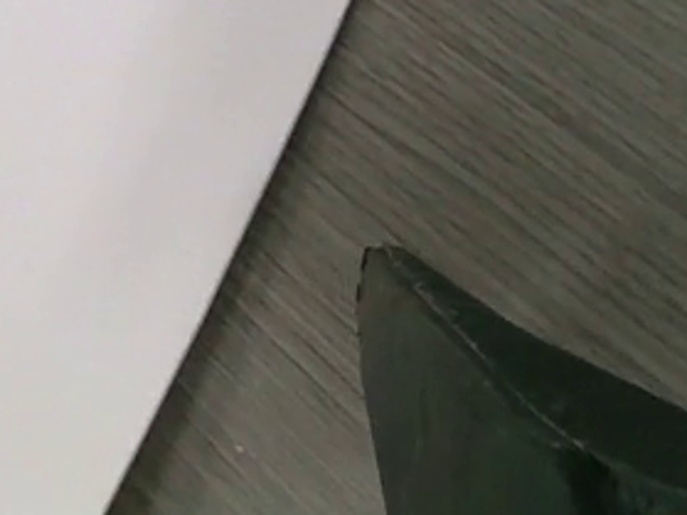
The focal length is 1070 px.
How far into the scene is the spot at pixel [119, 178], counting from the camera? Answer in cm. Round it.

about 26 centimetres

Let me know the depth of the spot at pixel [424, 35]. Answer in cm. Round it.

about 24 centimetres

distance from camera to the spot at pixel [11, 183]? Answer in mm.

about 266 millimetres

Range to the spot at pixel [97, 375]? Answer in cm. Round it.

about 25 centimetres

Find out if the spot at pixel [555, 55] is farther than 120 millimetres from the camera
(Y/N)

Y

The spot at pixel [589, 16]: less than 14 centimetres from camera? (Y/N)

N

